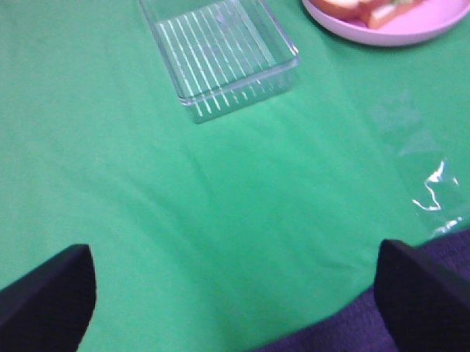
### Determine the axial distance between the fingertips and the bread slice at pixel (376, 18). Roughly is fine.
373mm

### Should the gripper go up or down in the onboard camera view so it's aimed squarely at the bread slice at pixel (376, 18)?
up

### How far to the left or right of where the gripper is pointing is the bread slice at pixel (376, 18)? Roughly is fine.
169mm to the right

